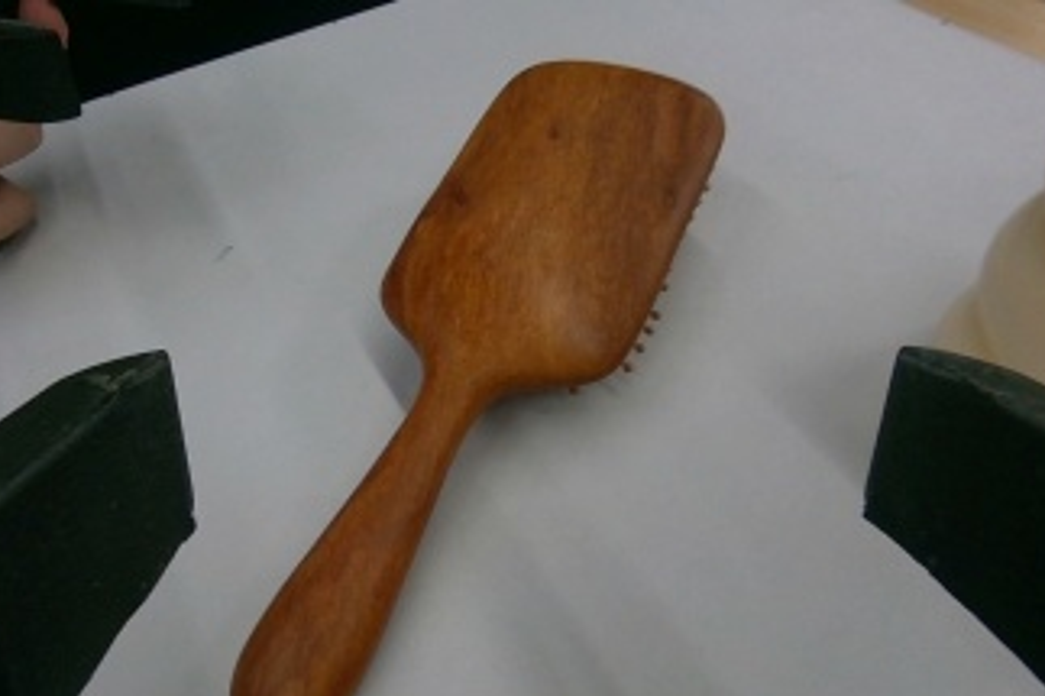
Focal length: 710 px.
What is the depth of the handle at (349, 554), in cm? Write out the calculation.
Actual size: about 2.4 cm
Endpoints: (317, 538), (401, 580)
Apparent size = sqrt((401 - 317)^2 + (580 - 538)^2) = 94 px
Distance from the camera = focal length * actual size / apparent size = 710 * 2.4 / 94 = 18.1 cm
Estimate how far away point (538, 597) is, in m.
0.189
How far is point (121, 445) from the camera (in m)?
0.076
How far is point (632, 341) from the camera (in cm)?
20.1
